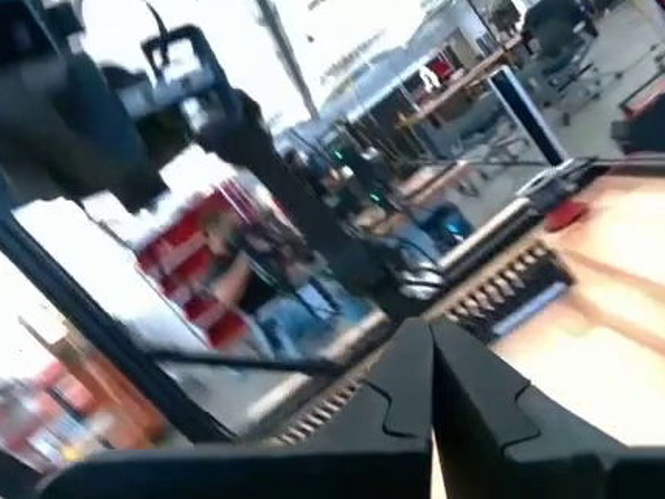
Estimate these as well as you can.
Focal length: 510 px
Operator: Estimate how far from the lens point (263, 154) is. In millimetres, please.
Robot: 668
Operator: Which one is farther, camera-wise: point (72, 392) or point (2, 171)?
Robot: point (72, 392)
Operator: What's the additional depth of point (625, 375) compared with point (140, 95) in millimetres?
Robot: 70
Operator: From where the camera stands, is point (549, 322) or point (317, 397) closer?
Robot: point (549, 322)
